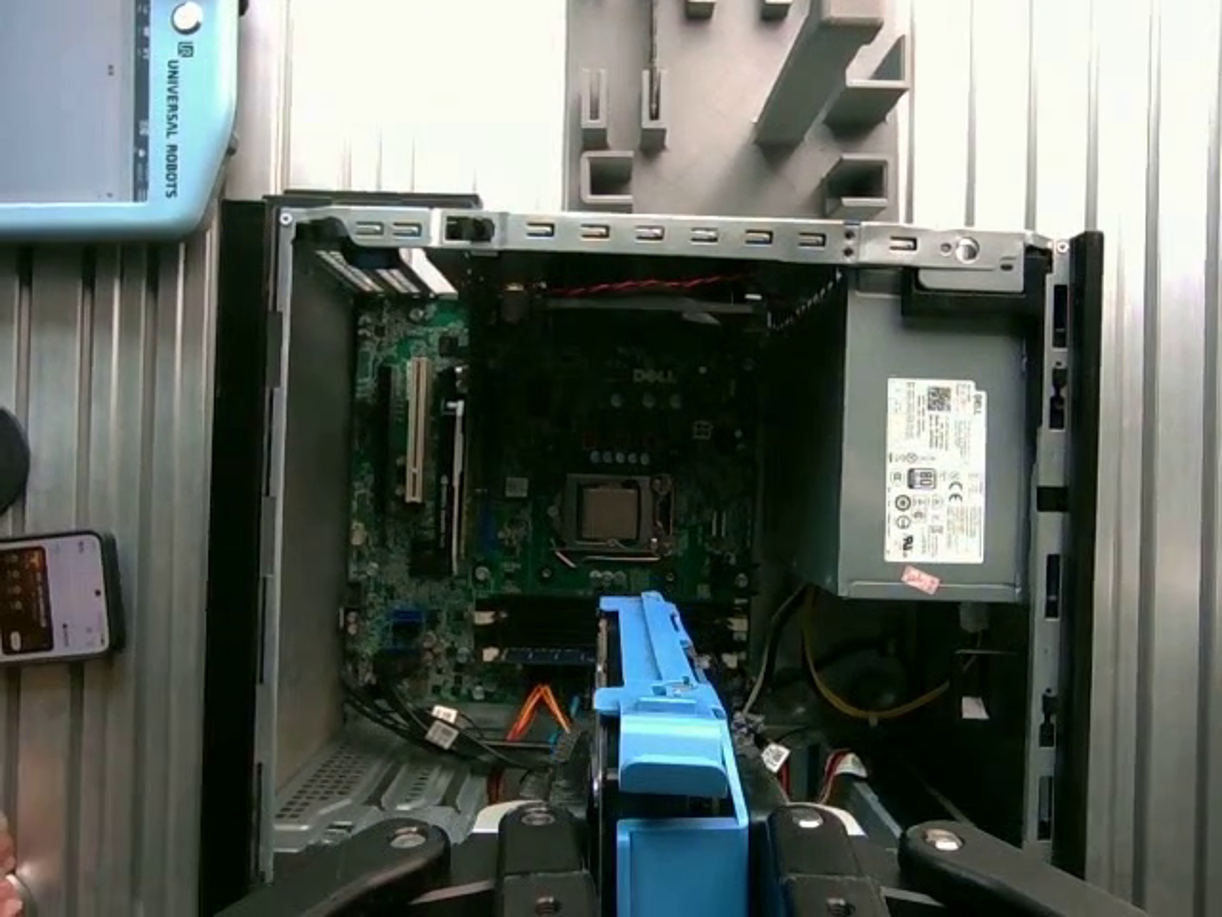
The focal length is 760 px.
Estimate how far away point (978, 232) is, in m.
0.307
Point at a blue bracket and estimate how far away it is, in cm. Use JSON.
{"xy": [657, 736], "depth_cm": 12.6}
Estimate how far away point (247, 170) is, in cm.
47.1
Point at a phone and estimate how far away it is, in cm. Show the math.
Position in the image: (58, 597)
Endpoints: (57, 534), (62, 660)
Size in pixels = √((62 − 57)² + (660 − 534)²) = 126 px
Real size ≈ 7.7 cm
Depth = focal length × real size ÷ size in pixels = 760 × 7.7 ÷ 126 = 46.4 cm
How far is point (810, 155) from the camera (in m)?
0.469
